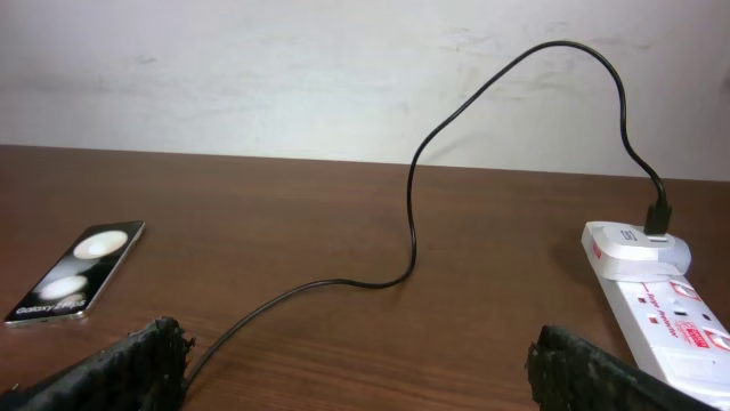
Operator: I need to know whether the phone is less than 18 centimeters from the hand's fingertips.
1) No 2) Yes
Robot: 1) No
